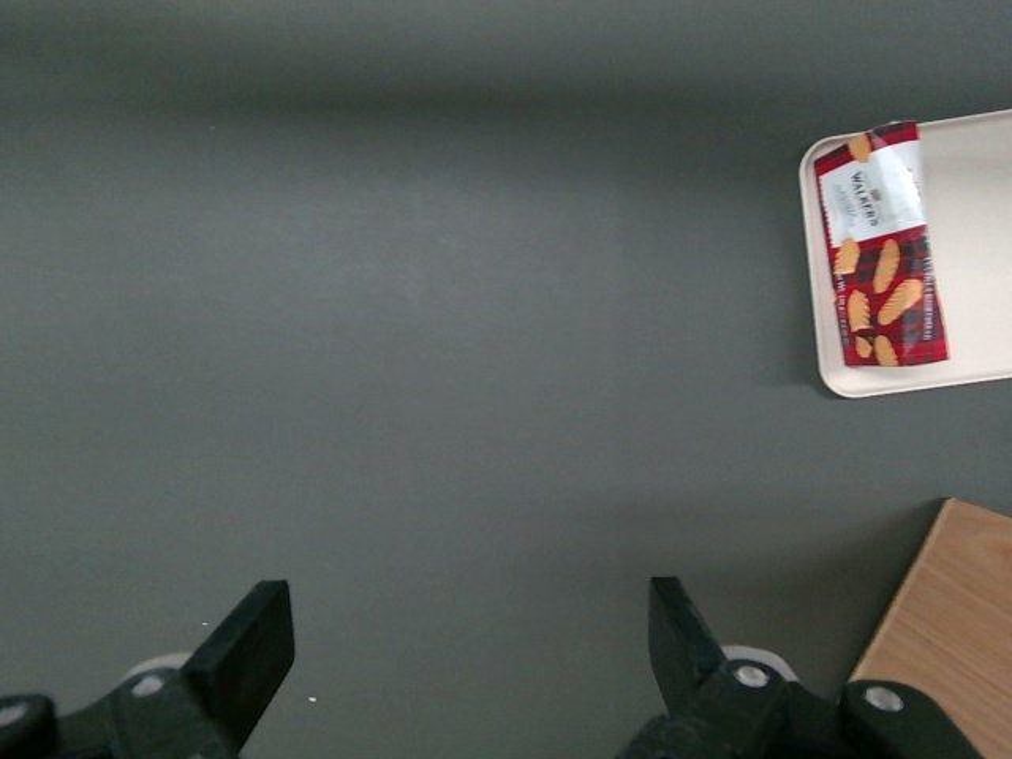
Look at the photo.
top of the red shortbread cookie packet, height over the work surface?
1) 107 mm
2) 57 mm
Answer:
1
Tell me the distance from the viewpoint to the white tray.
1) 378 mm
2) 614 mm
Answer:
2
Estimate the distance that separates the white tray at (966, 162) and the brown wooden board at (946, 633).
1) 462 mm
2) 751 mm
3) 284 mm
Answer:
1
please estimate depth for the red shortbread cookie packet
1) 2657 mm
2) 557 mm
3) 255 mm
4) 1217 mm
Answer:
2
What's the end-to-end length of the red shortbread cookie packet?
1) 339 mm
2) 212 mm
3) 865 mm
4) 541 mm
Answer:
2
